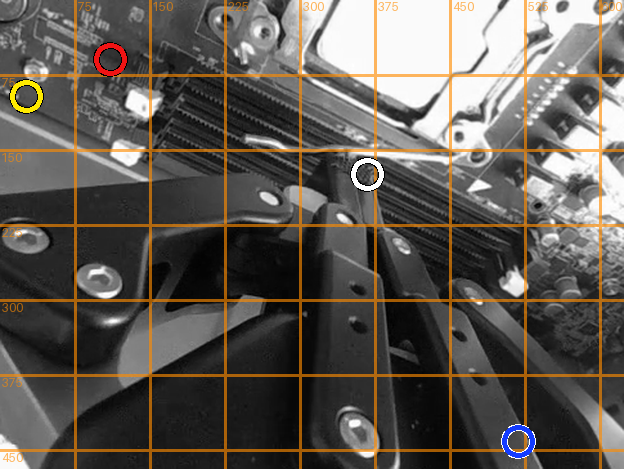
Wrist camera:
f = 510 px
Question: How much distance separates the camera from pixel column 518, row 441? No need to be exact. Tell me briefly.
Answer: The camera is 76 mm from pixel column 518, row 441.

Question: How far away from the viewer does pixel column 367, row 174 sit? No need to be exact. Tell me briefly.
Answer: The camera is 152 mm from pixel column 367, row 174.

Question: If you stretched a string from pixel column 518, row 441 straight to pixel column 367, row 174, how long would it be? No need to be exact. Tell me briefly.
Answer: They're about 91 mm apart.

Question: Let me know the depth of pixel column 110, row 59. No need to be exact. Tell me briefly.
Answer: It's roughly 165 mm from the lens.

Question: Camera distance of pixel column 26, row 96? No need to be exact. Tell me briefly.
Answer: Estimated at 177 mm.

